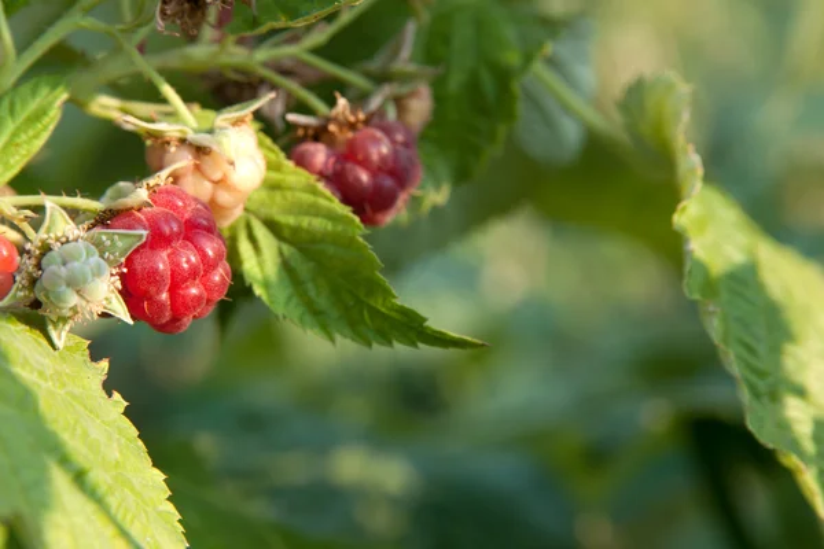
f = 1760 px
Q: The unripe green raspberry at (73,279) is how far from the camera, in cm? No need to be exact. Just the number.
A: 23
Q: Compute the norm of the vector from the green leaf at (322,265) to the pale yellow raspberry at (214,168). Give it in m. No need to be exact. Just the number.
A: 0.02
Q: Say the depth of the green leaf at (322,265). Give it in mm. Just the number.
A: 264
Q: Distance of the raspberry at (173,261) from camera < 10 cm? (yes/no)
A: no
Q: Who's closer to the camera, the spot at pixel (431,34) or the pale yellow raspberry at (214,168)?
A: pale yellow raspberry at (214,168)
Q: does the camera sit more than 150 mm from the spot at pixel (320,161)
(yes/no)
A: yes
